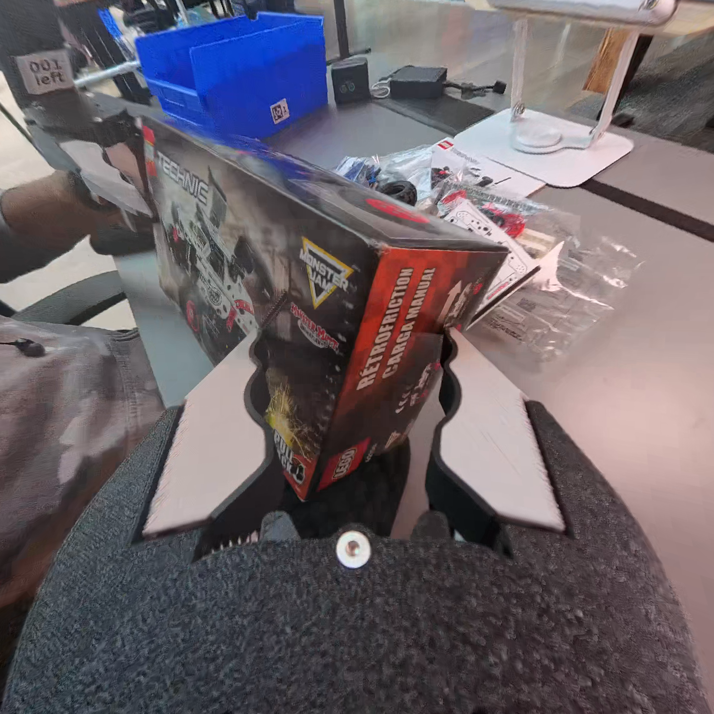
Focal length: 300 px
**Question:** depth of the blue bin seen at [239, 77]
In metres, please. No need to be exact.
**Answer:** The depth is 0.51 m.

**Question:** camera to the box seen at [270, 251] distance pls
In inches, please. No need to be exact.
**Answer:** 5 in.

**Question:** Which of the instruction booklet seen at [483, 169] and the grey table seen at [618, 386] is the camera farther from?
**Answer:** Probably the instruction booklet.

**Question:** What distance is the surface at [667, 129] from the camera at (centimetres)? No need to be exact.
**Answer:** Roughly 166 cm.

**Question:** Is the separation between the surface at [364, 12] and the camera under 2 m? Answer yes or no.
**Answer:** No

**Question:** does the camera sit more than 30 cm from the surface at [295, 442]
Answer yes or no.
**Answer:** No

